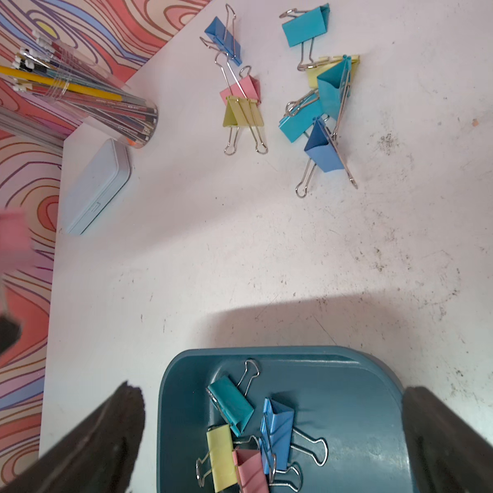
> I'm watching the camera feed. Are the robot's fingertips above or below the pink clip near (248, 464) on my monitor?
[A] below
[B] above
B
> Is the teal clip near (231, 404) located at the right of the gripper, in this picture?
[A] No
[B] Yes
A
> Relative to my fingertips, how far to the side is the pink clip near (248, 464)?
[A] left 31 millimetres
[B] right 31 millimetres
A
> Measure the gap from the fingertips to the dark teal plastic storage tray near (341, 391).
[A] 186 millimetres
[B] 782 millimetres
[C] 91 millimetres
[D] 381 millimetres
A
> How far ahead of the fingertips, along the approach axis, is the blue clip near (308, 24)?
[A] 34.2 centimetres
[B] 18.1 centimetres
A
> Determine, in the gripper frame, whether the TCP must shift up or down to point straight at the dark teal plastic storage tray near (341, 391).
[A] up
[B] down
B
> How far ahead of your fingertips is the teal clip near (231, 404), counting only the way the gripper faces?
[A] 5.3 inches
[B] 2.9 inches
A
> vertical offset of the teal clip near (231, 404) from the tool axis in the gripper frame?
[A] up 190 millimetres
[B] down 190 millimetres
B
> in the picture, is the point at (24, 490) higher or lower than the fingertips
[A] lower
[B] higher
A
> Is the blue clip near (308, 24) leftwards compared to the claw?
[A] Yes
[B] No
B
